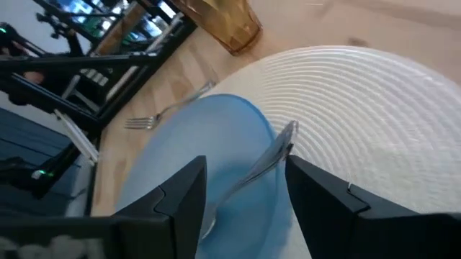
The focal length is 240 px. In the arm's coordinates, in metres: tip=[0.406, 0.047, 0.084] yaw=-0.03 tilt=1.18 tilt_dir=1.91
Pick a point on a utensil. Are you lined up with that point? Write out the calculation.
Utensil: pixel (135, 123)
Where the gripper would land, going straight down: (332, 218)
Offset right in the picture ≈ -0.323 m
Offset up in the picture ≈ 0.247 m
Picture right, in the arm's axes = (cos(yaw), sin(yaw)) = (cos(-0.03), sin(-0.03)) = (1.000, -0.030)
Picture up, in the arm's axes = (-sin(yaw), cos(yaw)) = (0.030, 1.000)
Move = offset right × picture right + offset up × picture up = -0.323 × (1.000, -0.030) + 0.247 × (0.030, 1.000) = (-0.316, 0.257) m
Target = tip + move = (0.406, 0.047) + (-0.316, 0.257) = (0.090, 0.304) m
Length of the move = √((-0.316)² + 0.257²) = 0.407 m
Lined up (within 0.02 m)? 0.407 ≥ 0.02, so no
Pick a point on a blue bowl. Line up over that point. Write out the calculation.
Blue bowl: pixel (218, 129)
Where the gripper would land, going straight down: (332, 218)
Offset right in the picture ≈ -0.068 m
Offset up in the picture ≈ 0.087 m
Picture right, in the arm's axes = (cos(yaw), sin(yaw)) = (cos(-0.03), sin(-0.03)) = (1.000, -0.030)
Picture up, in the arm's axes = (-sin(yaw), cos(yaw)) = (0.030, 1.000)
Move = offset right × picture right + offset up × picture up = -0.068 × (1.000, -0.030) + 0.087 × (0.030, 1.000) = (-0.065, 0.089) m
Target = tip + move = (0.406, 0.047) + (-0.065, 0.089) = (0.341, 0.136) m
Length of the move = √((-0.065)² + 0.089²) = 0.110 m
Lined up before moving (within 0.02 m)? 0.110 ≥ 0.02, so no
